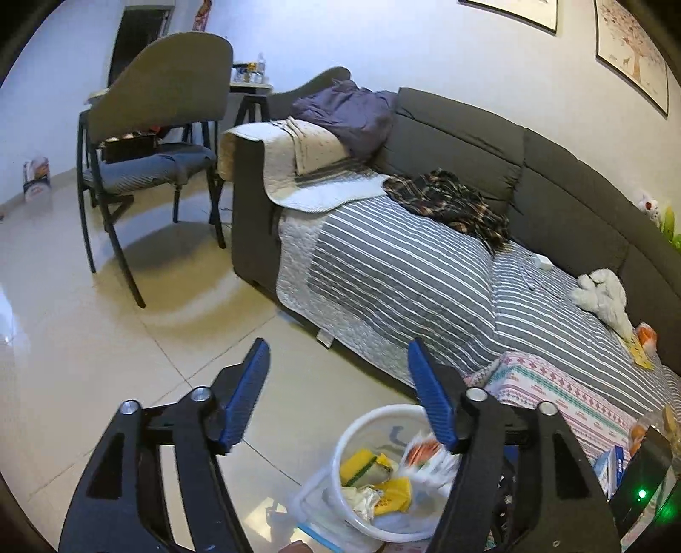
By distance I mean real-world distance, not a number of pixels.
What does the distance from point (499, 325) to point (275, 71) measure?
1.815 meters

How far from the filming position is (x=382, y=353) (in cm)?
60.6

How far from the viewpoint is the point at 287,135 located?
582 mm

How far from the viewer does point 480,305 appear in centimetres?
45.6

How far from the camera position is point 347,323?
2.120ft

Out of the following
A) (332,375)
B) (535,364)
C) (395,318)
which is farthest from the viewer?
(332,375)

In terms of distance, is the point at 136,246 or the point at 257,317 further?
the point at 136,246

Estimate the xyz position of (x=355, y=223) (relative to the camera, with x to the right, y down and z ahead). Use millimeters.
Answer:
(33, -119, 564)

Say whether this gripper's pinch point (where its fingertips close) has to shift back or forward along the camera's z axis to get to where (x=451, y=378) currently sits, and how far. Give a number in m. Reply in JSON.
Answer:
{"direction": "back", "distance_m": 0.037}

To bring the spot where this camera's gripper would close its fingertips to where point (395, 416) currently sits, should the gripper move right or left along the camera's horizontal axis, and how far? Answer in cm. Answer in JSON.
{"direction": "right", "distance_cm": 7.4}

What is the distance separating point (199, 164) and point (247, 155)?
21.7 centimetres

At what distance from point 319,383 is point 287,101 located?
3.052ft

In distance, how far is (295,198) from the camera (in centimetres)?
61.6

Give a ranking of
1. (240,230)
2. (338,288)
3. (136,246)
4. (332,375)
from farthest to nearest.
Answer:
(136,246) > (240,230) > (332,375) > (338,288)

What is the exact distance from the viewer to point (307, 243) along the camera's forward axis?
23.78 inches

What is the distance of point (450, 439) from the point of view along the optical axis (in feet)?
0.227

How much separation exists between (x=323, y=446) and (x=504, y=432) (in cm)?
56.7

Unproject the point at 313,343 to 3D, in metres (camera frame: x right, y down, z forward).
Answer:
(-0.077, 0.190, 0.741)

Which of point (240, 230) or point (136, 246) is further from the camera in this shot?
point (136, 246)

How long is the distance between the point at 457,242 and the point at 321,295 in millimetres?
355

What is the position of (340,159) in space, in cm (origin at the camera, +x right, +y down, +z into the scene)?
(-0.1, -37.4, 77.4)

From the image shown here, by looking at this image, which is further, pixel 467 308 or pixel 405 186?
pixel 405 186

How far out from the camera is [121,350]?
21.22 inches

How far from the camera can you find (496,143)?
75.7 centimetres

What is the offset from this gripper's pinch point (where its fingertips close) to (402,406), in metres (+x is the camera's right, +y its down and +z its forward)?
(0.081, 0.135, 0.178)

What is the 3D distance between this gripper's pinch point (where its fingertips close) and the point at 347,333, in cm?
53.8

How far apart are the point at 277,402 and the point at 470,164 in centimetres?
96.3
